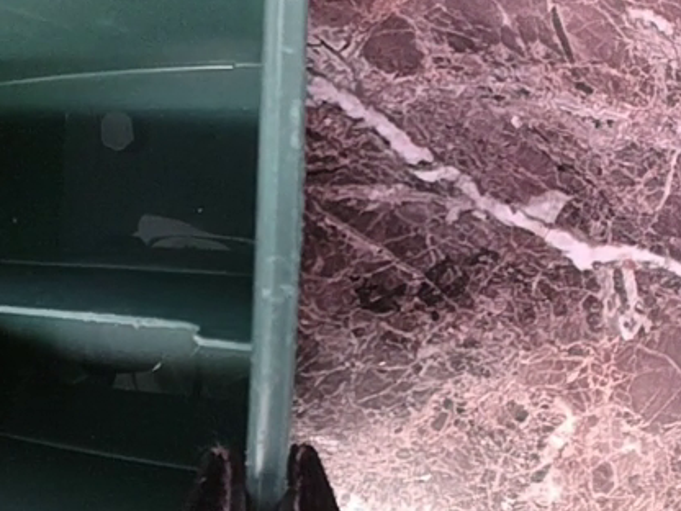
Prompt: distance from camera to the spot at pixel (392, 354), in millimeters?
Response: The distance between the lens and the spot at pixel (392, 354) is 152 mm.

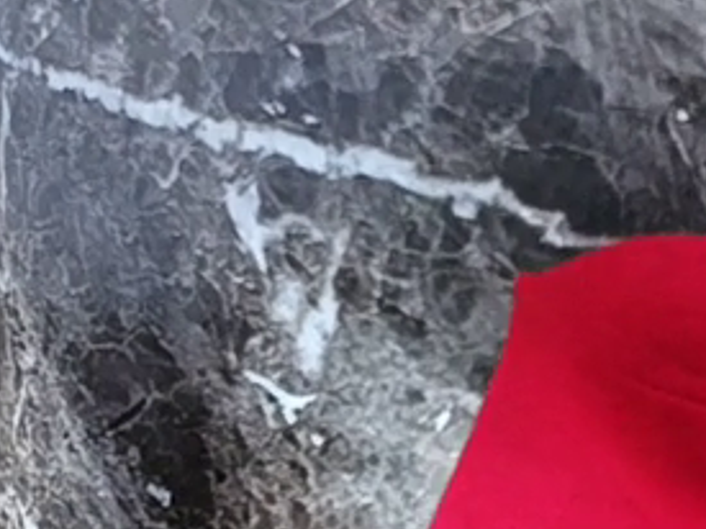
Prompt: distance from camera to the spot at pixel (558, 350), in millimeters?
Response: The distance between the lens and the spot at pixel (558, 350) is 130 mm.

